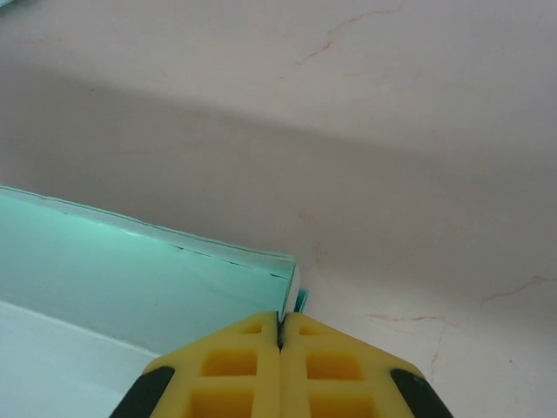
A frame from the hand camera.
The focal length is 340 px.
which of the spot at pixel column 497, row 101 and the spot at pixel column 22, row 168 does the camera see from farther away The spot at pixel column 22, row 168
How far is the spot at pixel column 439, row 242 from the spot at pixel column 22, row 168? 0.25 m
Depth estimate for the spot at pixel column 406, row 86, please. 0.18 m
